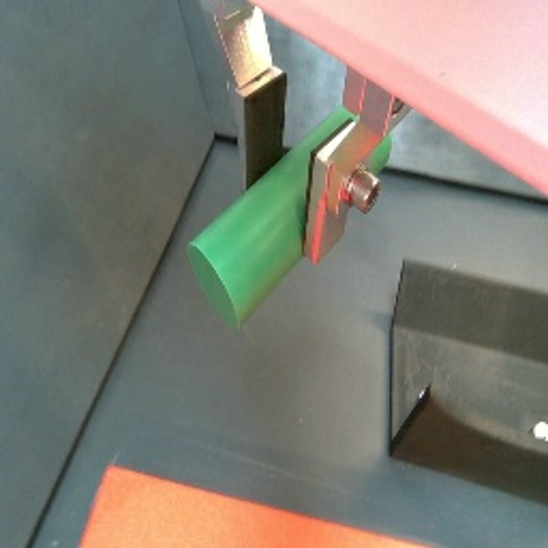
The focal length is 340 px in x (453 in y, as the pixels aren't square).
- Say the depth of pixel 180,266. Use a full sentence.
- The distance between the lens and pixel 180,266 is 0.305 m.
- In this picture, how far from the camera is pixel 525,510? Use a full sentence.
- Measured from the camera, pixel 525,510 is 0.211 m away.
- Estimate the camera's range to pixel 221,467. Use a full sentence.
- In camera coordinates, pixel 221,467 has a depth of 0.223 m.
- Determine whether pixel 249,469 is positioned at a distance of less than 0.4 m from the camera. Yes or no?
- Yes.
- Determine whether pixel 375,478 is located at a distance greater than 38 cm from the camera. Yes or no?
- No.
